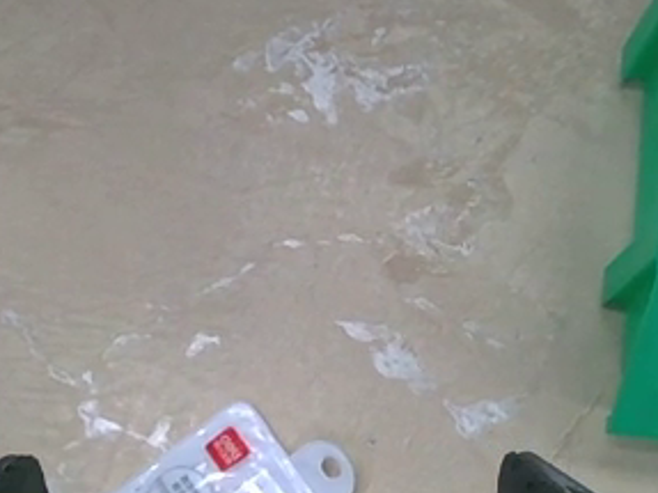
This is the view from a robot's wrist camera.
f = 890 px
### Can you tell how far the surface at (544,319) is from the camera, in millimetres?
333

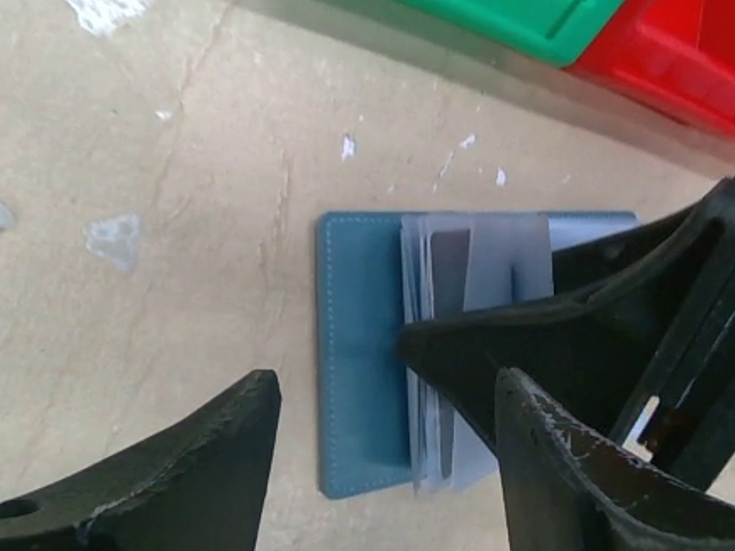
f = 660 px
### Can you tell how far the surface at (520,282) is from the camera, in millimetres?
241

